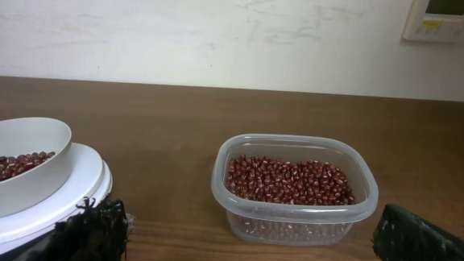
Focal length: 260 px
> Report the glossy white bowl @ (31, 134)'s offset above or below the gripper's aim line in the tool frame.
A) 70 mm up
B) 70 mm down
B
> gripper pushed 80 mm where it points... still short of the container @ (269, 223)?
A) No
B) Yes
B
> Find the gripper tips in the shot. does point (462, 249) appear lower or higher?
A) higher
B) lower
B
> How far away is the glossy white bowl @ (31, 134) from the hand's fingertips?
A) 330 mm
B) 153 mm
A
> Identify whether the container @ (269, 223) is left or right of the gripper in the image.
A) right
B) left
A
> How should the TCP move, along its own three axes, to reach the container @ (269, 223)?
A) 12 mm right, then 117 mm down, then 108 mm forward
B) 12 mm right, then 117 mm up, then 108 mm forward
A
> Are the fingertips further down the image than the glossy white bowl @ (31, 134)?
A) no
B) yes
B
